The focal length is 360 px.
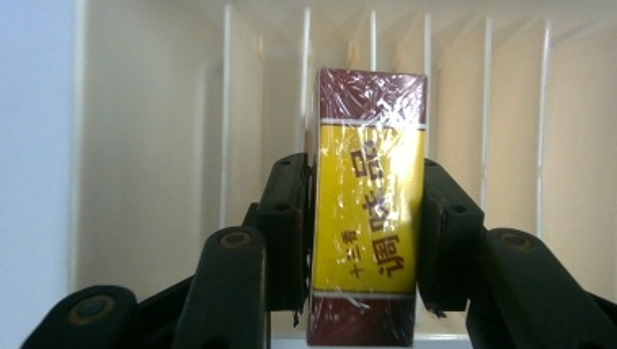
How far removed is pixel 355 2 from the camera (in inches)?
5.51

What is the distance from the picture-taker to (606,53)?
157mm

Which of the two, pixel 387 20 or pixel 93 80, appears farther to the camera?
pixel 387 20

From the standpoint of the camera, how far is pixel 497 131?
0.611ft

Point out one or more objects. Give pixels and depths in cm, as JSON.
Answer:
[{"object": "box", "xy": [371, 214], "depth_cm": 7.7}]

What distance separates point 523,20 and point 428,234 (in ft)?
0.408

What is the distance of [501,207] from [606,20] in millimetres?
98

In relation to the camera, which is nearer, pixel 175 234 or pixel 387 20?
pixel 387 20

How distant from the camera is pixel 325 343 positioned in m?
0.080

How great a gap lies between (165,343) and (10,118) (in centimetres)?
21.0

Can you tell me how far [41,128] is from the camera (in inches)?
8.04

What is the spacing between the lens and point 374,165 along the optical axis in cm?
7.6

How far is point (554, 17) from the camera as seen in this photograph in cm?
14.3

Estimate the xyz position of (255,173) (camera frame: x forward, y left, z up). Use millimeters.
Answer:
(188, 28, 0)

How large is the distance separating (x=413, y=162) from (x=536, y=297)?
0.034 metres

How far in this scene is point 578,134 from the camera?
0.593 feet

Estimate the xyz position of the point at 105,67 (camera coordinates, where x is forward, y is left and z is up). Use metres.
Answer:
(0.117, 0.066, 0.035)

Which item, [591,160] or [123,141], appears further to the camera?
[591,160]
